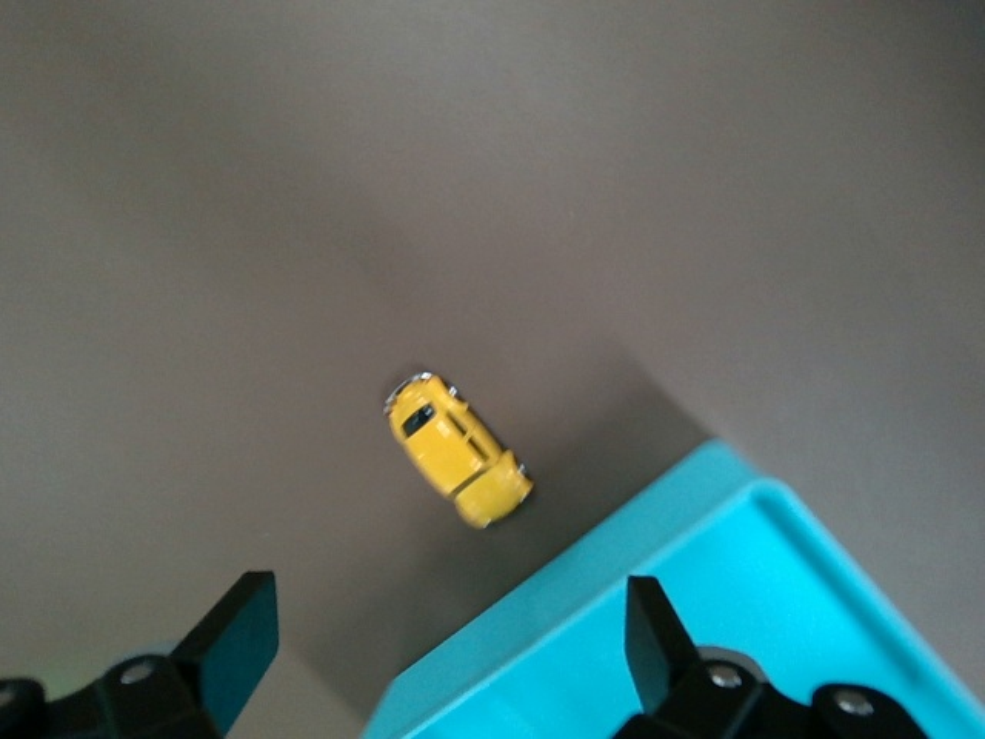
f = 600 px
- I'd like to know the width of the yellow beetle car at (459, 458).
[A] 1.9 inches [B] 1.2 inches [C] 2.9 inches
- [A] 1.9 inches
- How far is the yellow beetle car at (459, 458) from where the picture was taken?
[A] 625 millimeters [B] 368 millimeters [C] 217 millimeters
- [B] 368 millimeters
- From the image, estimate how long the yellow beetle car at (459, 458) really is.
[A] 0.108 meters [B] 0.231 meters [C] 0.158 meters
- [A] 0.108 meters
